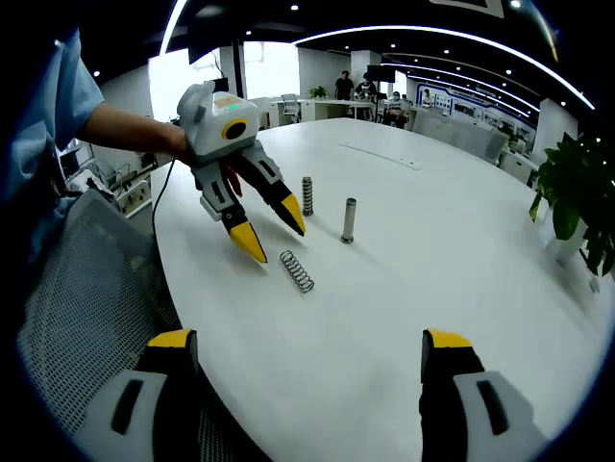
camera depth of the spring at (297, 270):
21 centimeters
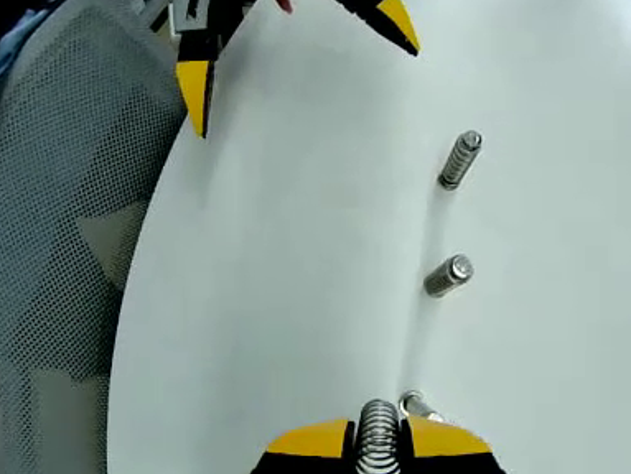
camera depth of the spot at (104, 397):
22 centimeters
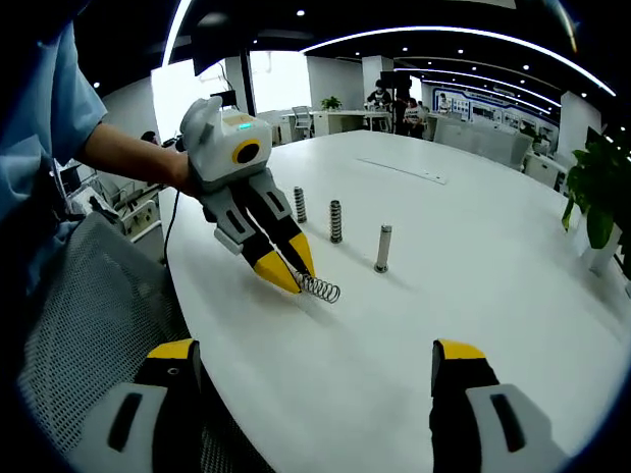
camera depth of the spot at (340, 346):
17 centimeters
